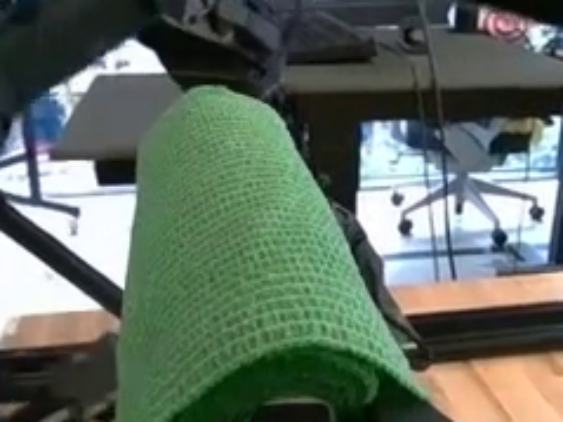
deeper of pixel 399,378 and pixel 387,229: Pixel 387,229.
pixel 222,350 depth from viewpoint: 9 centimetres.
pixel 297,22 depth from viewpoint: 127 centimetres.
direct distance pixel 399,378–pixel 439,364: 70 centimetres.
